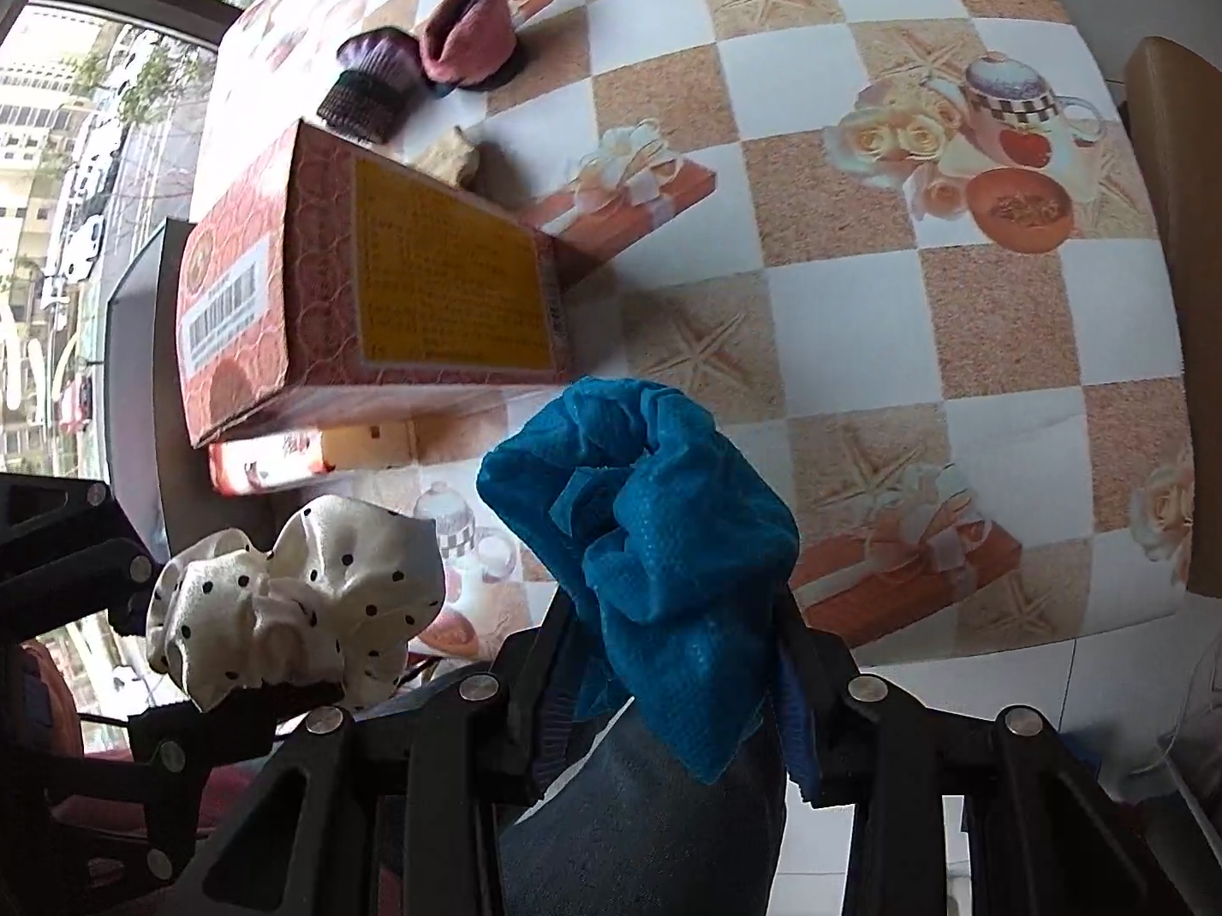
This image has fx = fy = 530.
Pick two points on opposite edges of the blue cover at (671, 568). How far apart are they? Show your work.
True span: about 4.7 cm
Opposite edges: (577, 611), (790, 515)
Span in pixels = sqrt((790 - 577)^2 + (611 - 515)^2) = 234 px
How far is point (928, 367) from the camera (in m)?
0.194
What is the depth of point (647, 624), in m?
0.086
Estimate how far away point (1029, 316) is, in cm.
17.9
